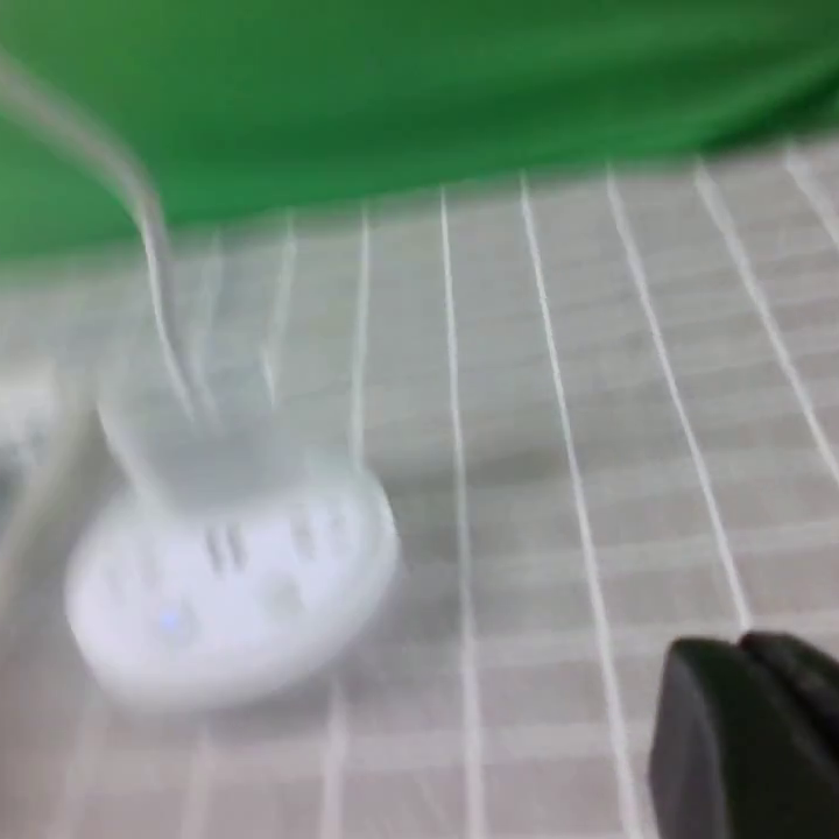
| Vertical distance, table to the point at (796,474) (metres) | 0.000 |
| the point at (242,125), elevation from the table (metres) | 0.061 |
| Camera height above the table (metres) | 0.319 |
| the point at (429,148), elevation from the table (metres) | 0.026 |
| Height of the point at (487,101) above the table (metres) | 0.047 |
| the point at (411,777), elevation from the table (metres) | 0.000 |
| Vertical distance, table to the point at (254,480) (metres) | 0.040 |
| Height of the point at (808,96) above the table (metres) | 0.018 |
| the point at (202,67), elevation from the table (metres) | 0.100 |
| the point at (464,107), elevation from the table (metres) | 0.047 |
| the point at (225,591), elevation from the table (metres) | 0.029 |
